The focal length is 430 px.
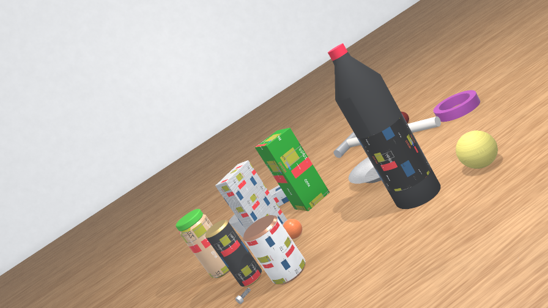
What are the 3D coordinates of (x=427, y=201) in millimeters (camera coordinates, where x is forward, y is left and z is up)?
(759, -270, -85)

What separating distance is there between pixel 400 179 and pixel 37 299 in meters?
1.694

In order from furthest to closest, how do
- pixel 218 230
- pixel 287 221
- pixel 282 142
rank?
pixel 282 142
pixel 287 221
pixel 218 230

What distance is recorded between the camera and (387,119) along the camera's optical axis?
0.723 metres

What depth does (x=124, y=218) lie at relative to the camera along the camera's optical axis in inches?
92.20

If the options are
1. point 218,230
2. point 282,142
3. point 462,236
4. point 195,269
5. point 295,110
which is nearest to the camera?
point 462,236

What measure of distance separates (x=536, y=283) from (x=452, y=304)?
95 mm

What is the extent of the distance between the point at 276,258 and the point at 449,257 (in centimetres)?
29.5

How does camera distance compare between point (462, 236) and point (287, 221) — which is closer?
point (462, 236)

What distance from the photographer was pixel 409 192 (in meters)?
0.757

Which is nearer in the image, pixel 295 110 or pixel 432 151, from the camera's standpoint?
pixel 432 151

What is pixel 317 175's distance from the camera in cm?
103.4

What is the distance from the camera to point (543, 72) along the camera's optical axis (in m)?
0.967

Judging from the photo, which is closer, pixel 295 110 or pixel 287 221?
pixel 287 221

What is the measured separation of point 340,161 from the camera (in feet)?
3.929

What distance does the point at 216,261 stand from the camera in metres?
0.952

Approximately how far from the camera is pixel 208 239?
833 mm

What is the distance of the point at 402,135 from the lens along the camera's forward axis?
733mm

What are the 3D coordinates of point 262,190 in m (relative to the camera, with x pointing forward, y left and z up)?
(0.982, 0.027, -0.083)

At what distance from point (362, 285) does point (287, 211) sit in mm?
454

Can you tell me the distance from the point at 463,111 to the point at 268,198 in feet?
1.629

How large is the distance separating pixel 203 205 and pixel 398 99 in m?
0.798

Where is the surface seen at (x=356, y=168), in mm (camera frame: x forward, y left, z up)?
(1034, -199, -34)
